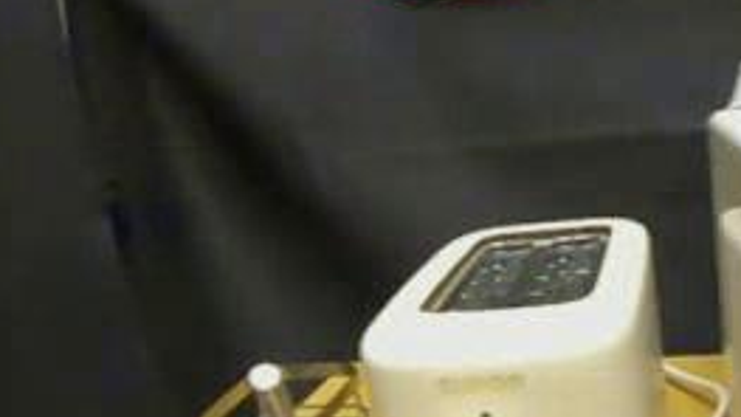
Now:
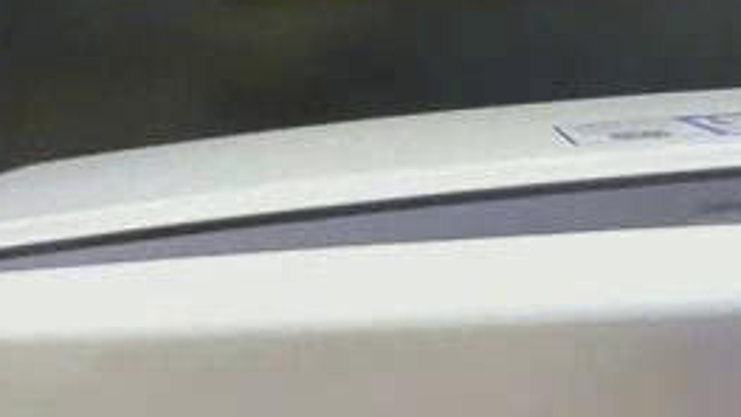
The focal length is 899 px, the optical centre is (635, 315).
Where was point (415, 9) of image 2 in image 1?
out of view
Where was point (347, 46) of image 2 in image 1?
out of view
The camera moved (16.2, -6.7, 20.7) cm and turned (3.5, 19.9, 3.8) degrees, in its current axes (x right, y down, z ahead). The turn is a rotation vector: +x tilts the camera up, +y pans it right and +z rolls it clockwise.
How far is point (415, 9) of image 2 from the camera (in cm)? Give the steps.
In image 1: out of view, so can't triangulate
Depth by eye ≈ 52.6 cm
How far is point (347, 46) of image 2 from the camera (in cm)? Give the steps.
In image 1: out of view, so can't triangulate
Depth by eye ≈ 51.8 cm
